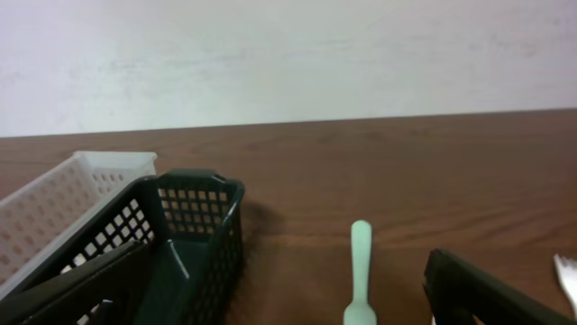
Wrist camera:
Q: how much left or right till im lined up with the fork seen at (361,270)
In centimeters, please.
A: 7.4 right
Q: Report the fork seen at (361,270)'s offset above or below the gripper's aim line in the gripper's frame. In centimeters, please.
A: 14.7 down
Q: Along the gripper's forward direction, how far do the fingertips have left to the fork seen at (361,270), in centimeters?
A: 14.7
